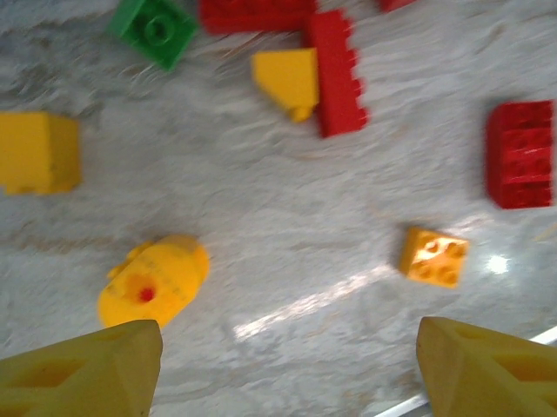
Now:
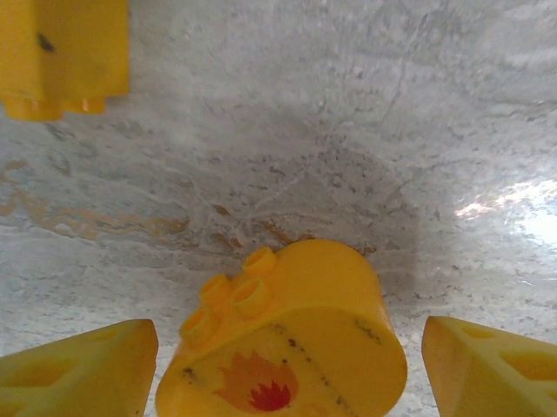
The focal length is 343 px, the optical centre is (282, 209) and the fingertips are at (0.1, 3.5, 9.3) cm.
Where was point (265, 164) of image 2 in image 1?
[142, 205]
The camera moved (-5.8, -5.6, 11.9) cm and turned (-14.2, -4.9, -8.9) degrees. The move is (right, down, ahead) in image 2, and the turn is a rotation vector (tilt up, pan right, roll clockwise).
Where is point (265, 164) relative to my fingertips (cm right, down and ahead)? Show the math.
Match in image 1: (142, 205)
Lens distortion: small
Corrected for the turn = (142, 205) rotated by (14.2, 4.9, 8.9) degrees = (179, 100)
Disparity in x = 179 − 265 = -86 px
Pixels from centre = 179 − 282 = -103 px
Depth = (focal length × move right − pixels from centre × move ahead) ÷ disparity = (343 × (-5.8) − (-103) × 11.9) ÷ (-86) = (-1989.4 − (-1225.7)) ÷ (-86) = -763.7 ÷ (-86) = 8.9 cm
Right of the camera = (x − centre x) × depth ÷ focal length = (265 − 282) × 8.9 ÷ 343 = -0.4 cm
Down from the camera = (y − centre y) × depth ÷ focal length = (164 − 209) × 8.9 ÷ 343 = -1.2 cm
Offset = (right, down, depth) − fingertips = (-0.4, -1.2, 8.9) − (0.1, 3.5, 9.3) = (-0.5, -4.7, -0.4) cm
Between the fingers? no
